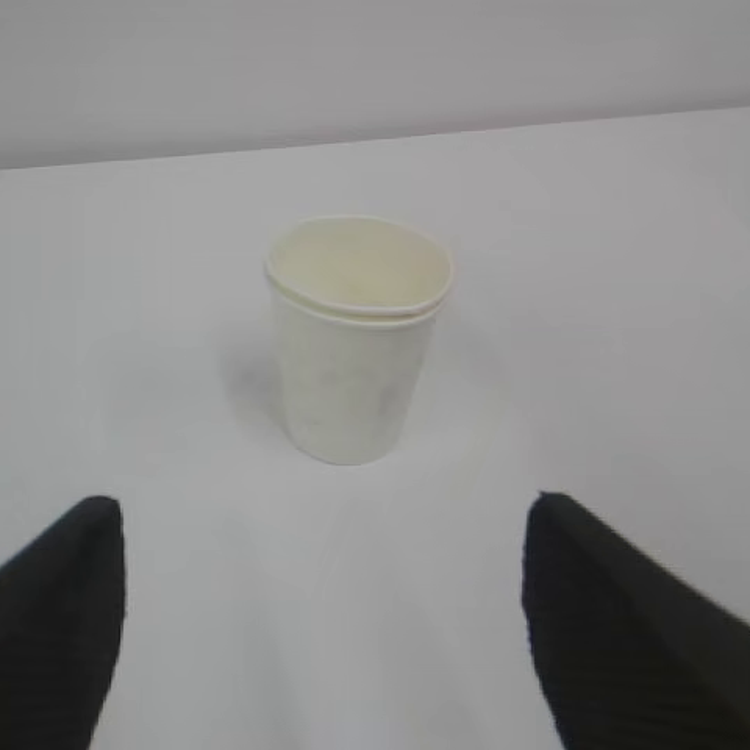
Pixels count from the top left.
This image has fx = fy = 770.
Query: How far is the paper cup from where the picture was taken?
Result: 336 mm.
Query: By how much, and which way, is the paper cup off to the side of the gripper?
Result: 17 mm to the right.
